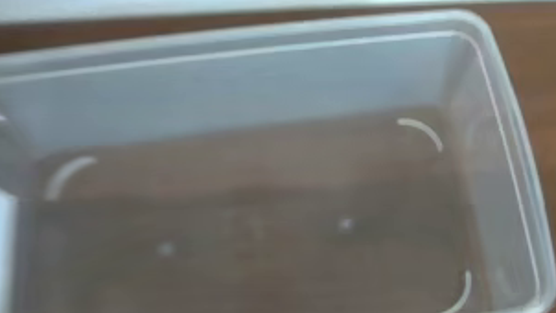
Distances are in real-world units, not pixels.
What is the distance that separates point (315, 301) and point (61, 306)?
0.527 feet

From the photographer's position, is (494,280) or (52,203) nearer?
(494,280)

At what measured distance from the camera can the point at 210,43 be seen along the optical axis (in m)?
0.38

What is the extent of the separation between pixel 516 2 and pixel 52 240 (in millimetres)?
387

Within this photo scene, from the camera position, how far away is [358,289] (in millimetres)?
387

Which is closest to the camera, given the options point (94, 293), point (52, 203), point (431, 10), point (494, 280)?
point (494, 280)

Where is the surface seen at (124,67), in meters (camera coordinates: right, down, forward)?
(-0.091, -0.054, 0.392)

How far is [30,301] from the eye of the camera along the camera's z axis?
0.41 m

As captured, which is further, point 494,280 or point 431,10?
point 431,10

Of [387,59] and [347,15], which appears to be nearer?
[387,59]

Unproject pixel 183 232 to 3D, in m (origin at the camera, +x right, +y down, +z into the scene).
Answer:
(-0.061, 0.051, 0.418)

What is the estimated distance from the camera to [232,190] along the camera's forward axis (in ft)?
1.40

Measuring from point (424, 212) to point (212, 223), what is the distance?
0.14 m

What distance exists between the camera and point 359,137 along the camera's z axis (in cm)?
43.2

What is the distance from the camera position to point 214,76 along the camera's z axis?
15.65 inches

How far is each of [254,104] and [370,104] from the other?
0.08 metres

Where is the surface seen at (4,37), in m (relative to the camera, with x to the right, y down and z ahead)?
(-0.201, -0.088, 0.499)

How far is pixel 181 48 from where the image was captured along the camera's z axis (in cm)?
38.1

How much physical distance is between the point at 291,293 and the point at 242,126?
0.413 ft

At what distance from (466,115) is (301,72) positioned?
0.11m

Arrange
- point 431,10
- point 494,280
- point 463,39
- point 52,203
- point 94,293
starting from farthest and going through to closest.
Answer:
point 431,10, point 52,203, point 94,293, point 494,280, point 463,39

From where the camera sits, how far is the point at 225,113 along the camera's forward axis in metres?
0.43

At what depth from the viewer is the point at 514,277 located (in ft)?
1.17
